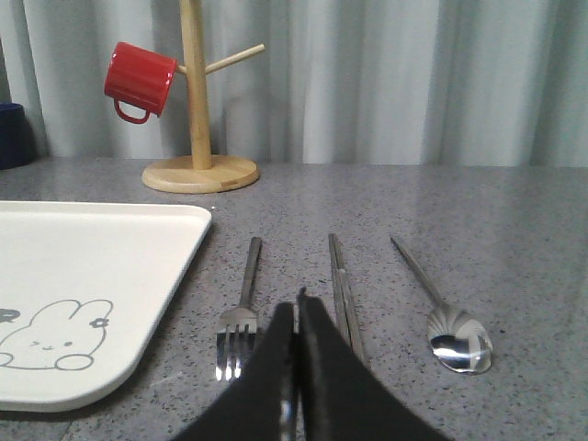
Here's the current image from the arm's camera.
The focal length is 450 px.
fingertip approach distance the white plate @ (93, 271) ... 21.7 centimetres.
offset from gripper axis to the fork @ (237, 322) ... 3.7 centimetres to the left, 9.2 centimetres down.
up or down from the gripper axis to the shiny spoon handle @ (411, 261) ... Down.
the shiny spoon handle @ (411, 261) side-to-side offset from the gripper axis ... 9.5 centimetres to the right.
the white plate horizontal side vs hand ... Left.
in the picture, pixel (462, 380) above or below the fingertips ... Below.
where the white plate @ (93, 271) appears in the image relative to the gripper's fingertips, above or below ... Above.
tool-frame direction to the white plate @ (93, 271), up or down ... Down.
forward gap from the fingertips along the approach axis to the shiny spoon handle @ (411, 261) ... 24.0 centimetres.
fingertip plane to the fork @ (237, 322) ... 13.9 centimetres.
